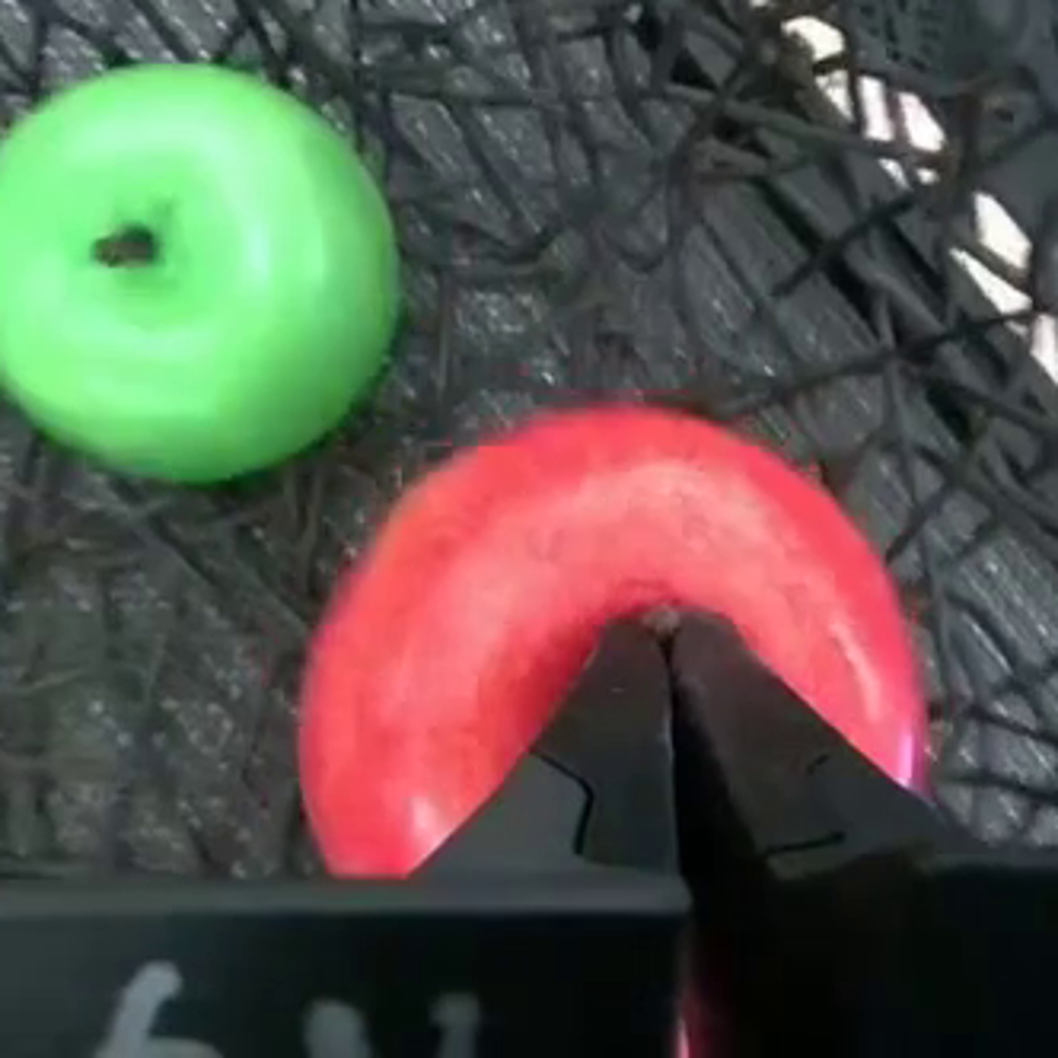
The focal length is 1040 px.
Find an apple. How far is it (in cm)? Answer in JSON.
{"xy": [180, 275], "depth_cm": 17.8}
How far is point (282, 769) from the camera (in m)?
0.251
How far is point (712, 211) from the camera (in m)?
0.251
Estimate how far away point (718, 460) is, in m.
0.117
